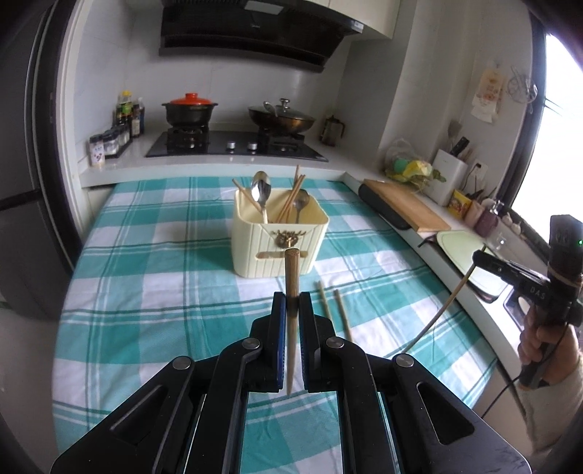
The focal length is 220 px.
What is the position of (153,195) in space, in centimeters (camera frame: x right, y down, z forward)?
(-40.1, -13.5, 56.7)

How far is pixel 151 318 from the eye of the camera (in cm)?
29.9

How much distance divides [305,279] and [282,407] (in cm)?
25.5

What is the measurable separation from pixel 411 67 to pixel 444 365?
1180mm

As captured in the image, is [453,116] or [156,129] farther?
[156,129]

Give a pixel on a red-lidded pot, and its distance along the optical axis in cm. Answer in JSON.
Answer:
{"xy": [190, 109], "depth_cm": 72.0}

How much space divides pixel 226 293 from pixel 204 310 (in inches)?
2.07

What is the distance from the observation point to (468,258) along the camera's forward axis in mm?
523

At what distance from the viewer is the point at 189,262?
0.41m

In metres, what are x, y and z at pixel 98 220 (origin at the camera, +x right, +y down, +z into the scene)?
(-0.509, -0.057, 0.436)

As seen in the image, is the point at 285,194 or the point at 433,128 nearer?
the point at 285,194

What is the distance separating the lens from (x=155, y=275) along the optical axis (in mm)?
366

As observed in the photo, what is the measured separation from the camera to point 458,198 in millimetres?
826

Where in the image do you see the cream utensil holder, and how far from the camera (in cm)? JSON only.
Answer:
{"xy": [281, 241], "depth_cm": 37.7}

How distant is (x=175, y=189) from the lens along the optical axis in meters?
0.62

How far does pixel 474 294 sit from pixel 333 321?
0.38 metres

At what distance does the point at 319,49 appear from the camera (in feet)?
2.79

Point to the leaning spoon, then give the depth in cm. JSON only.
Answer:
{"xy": [261, 191], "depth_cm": 43.2}

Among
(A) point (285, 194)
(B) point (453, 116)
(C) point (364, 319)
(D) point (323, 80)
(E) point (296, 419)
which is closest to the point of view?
(E) point (296, 419)

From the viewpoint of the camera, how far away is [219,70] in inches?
35.27

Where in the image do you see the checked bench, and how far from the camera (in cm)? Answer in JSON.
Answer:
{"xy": [146, 277], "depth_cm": 35.5}
